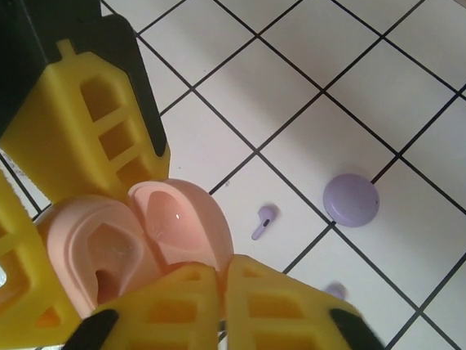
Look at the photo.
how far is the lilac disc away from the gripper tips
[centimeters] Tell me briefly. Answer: Distance from the fingertips to the lilac disc: 23 centimetres.
